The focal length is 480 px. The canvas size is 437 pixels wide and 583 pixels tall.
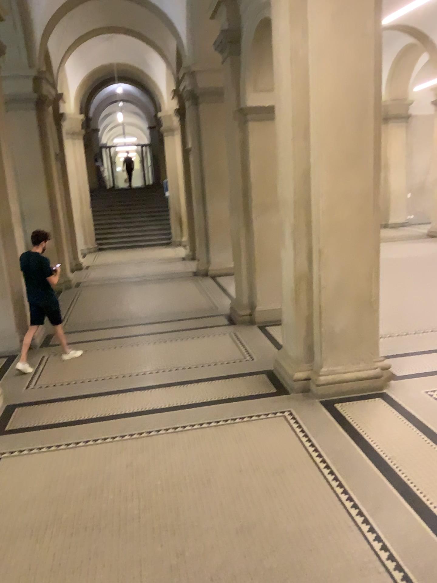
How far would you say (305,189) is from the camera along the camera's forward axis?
15.3 feet

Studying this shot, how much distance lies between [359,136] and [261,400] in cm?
274

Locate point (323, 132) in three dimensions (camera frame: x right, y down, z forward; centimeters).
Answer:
(96, -146, 447)

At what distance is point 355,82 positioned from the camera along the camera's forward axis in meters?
4.40

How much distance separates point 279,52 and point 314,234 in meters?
1.79

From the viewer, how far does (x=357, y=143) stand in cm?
453

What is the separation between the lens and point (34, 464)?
403cm

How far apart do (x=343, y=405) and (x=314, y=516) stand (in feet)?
5.48

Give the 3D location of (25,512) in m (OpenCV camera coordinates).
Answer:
(-1.38, 1.58, 3.43)

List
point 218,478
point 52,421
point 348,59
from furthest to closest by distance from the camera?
point 52,421 → point 348,59 → point 218,478

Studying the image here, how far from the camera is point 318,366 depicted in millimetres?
4973

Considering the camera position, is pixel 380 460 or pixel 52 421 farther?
pixel 52 421

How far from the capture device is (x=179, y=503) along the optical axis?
3428 mm

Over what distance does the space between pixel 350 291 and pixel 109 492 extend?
9.51ft

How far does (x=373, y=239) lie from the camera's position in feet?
15.6

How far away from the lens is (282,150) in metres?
4.77

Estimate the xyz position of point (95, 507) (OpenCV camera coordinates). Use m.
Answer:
(-0.88, 1.55, 3.44)

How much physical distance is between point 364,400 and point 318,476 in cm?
138

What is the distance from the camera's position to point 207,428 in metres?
4.44

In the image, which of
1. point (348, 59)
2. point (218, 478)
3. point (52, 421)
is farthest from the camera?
point (52, 421)

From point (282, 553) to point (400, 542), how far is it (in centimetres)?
73

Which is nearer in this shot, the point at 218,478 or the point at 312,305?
the point at 218,478
